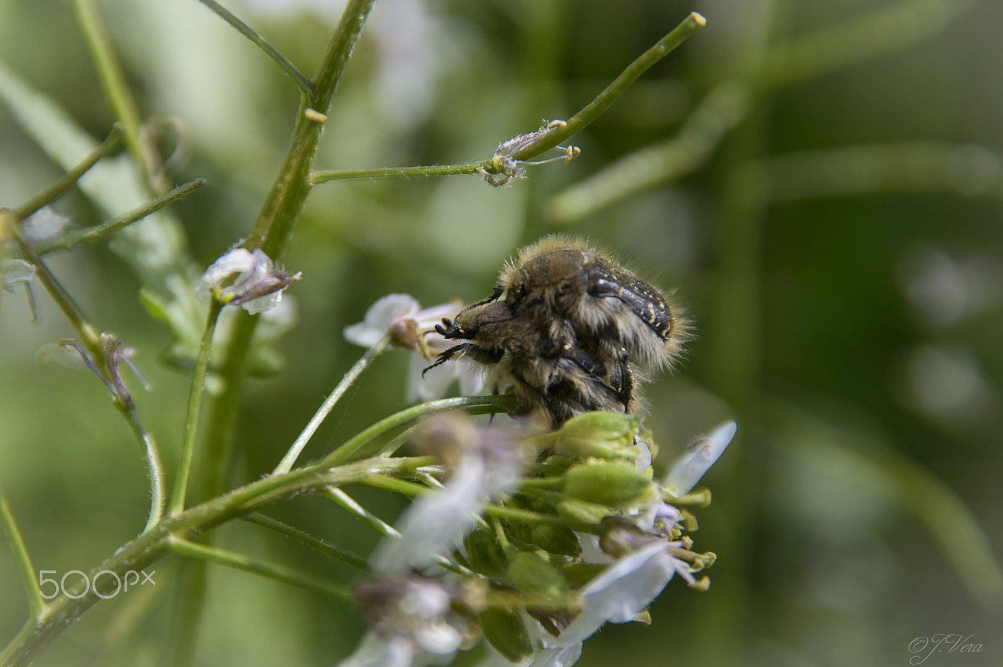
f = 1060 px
Longest visible extent of the flower petal at pixel (620, 592)? (in cm) A rough figure will do.
1cm.
how far the white flower at pixel (452, 499) from the green flower bud cluster at pixel (559, 525)
(in cm) A rough figure will do.
1cm.
how far away is the flower petal at pixel (620, 592) from the camera in this shot
(in cm) A rough figure will do.
6cm.
